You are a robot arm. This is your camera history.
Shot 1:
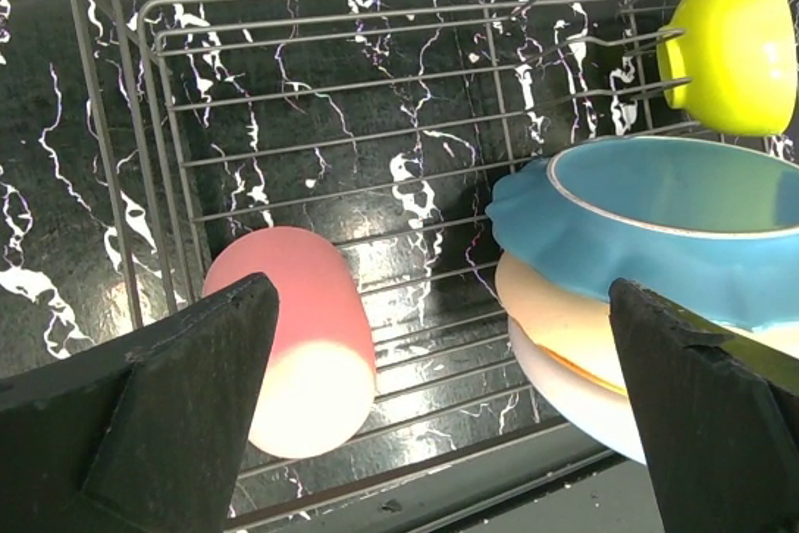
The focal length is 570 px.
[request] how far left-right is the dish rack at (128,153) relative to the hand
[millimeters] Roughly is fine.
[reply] 180 mm left
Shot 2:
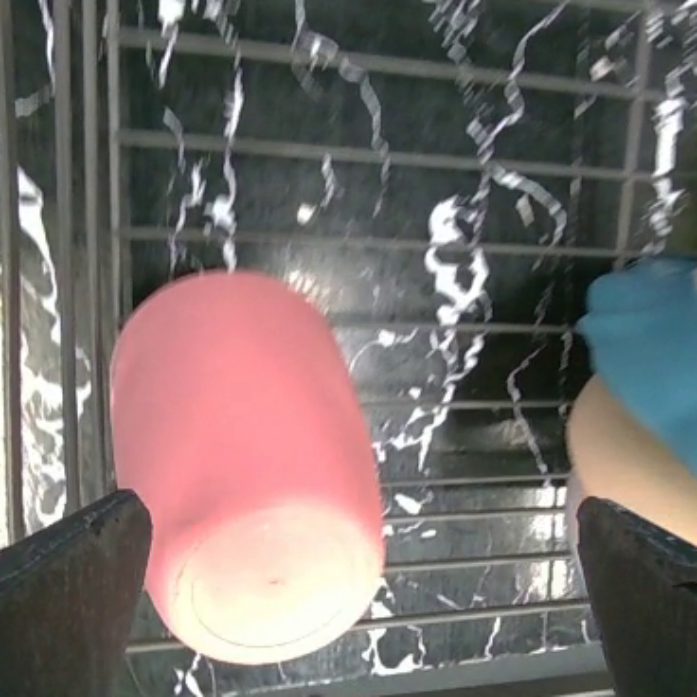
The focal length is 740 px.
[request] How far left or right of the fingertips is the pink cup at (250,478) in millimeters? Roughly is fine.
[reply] 25 mm left
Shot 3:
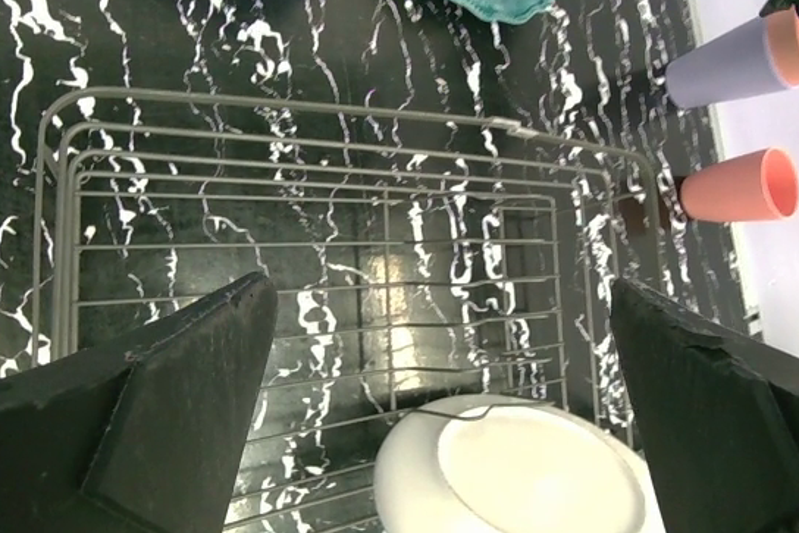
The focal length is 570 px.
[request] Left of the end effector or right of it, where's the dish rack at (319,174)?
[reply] left
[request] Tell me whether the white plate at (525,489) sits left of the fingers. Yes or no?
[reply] no
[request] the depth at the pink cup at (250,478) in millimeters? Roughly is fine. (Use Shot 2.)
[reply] 159 mm
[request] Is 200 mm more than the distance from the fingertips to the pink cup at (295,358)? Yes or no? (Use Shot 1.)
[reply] yes
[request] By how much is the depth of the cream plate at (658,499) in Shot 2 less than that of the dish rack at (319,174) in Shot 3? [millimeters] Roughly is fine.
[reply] 205 mm
